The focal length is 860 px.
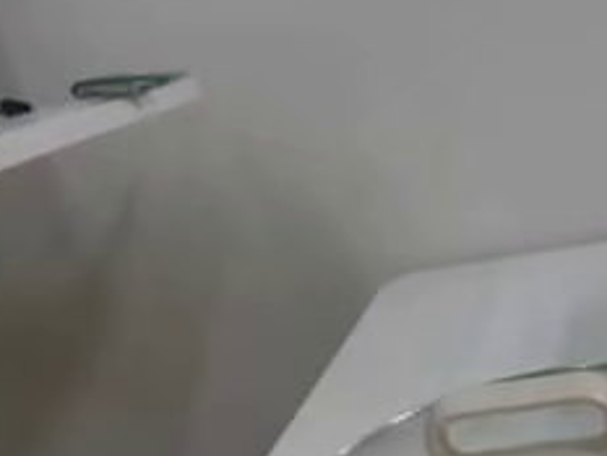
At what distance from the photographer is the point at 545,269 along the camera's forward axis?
700mm

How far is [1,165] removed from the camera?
0.499 metres

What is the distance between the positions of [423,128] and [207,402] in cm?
38.1

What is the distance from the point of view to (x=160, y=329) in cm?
92.8

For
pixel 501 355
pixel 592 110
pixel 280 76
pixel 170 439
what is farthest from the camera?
pixel 170 439

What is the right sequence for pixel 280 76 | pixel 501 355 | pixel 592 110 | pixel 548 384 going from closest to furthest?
pixel 548 384 < pixel 501 355 < pixel 592 110 < pixel 280 76

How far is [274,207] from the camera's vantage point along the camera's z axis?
2.758ft

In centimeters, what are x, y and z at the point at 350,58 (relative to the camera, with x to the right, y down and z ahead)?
(4.4, -14.6, 76.9)

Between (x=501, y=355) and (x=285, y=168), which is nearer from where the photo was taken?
(x=501, y=355)

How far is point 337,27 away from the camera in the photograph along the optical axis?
0.765 metres

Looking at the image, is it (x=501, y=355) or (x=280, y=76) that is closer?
(x=501, y=355)

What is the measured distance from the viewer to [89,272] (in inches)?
36.82

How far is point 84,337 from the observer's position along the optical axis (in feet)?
3.165

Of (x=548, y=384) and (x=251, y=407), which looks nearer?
(x=548, y=384)

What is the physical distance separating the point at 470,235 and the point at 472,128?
3.87 inches

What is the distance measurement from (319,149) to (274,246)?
0.108m

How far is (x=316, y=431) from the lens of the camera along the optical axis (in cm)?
54.4

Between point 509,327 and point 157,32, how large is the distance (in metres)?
0.425

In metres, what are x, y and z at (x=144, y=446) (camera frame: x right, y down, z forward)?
(-0.168, 0.240, 0.986)

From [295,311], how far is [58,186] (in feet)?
0.852

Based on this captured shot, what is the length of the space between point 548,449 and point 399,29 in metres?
0.470

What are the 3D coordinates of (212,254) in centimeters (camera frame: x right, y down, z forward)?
(-8.3, 2.7, 88.0)

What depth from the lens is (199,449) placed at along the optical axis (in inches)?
37.84
